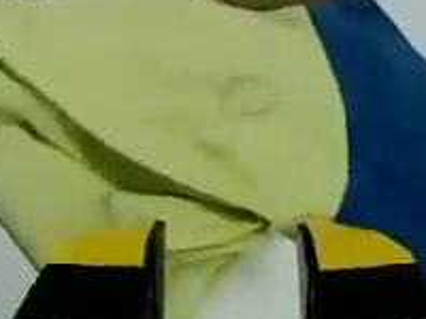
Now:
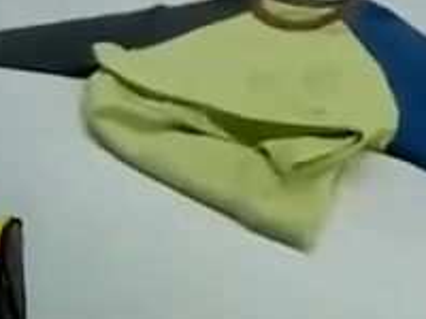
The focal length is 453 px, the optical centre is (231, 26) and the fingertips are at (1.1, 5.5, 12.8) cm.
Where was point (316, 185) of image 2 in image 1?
[179, 282]
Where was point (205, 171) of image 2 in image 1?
[31, 205]
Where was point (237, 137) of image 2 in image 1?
[92, 164]
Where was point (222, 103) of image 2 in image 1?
[79, 107]
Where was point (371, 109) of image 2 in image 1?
[306, 167]
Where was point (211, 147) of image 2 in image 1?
[56, 169]
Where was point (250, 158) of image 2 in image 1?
[95, 205]
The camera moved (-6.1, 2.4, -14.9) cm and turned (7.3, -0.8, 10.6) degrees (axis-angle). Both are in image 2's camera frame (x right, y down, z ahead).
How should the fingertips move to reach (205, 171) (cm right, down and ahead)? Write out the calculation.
In image 1: (31, 205)
Lens distortion: too large to triangulate
Depth: about 34.7 cm
Right of the camera: about -2.1 cm
Down from the camera: about 11.5 cm
Offset = (right, down, depth) - fingertips = (-2.1, 11.5, 34.7) - (1.1, 5.5, 12.8) = (-3.2, 6.0, 21.9) cm
Would closing now pinch that exact spot? no
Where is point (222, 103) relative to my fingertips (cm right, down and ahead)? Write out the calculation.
In image 1: (79, 107)
Lens distortion: large, but it has little effect on this depth
With the camera's turn undone = (79, 107) rotated by (-7.3, 0.8, -10.6) degrees = (104, 195)
Shift in x = 104 - 222 = -118 px
Pixels from centre = 104 - 231 = -127 px
Depth = (focal length * move right - pixels from centre * move ahead) / shift = (453 * (-6.1) - (-127) * (-14.9)) / (-118) = (-2763.3 - 1892.3) / (-118) = -4655.6 / (-118) = 39.5 cm
Right of the camera = (x - centre x) * depth / focal length = (222 - 231) * 39.5 / 453 = -0.8 cm
Down from the camera = (y - centre y) * depth / focal length = (103 - 26) * 39.5 / 453 = 6.7 cm
Offset = (right, down, depth) - fingertips = (-0.8, 6.7, 39.5) - (1.1, 5.5, 12.8) = (-1.9, 1.2, 26.7) cm
Would closing now pinch that exact spot? no
